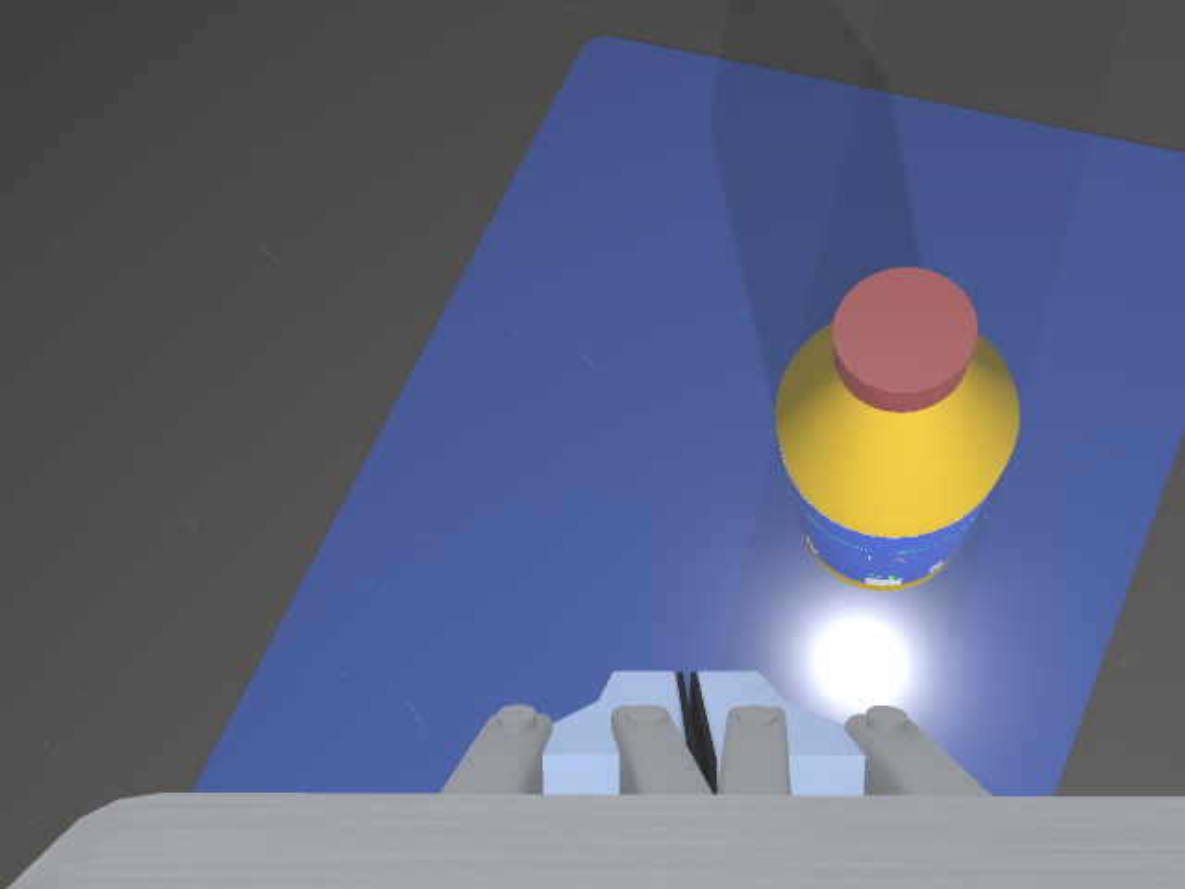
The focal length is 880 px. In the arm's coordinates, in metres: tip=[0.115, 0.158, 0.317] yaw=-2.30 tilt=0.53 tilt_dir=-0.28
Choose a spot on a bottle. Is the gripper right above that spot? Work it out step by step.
Bottle: at (893, 436)
Going straight down, the gripper lands at: (791, 736)
Gap right in the image ~ 0.038 m
Gap up in the image ~ 0.070 m
Image right, in the arm's axes = (cos(yaw), sin(yaw)) = (cos(-2.30), sin(-2.30)) = (-0.666, -0.746)
Image up, in the arm's axes = (-sin(yaw), cos(yaw)) = (0.746, -0.666)
Move = gap right * image right + gap up * image up = 0.038 * (-0.666, -0.746) + 0.070 * (0.746, -0.666) = (0.027, -0.075) m
Target = tip + move = (0.115, 0.158) + (0.027, -0.075) = (0.142, 0.083) m
Distance to move = sqrt(0.027**2 + (-0.075)**2) = 0.080 m
Lined up (within 0.02 m)? 0.080 >= 0.02, so no
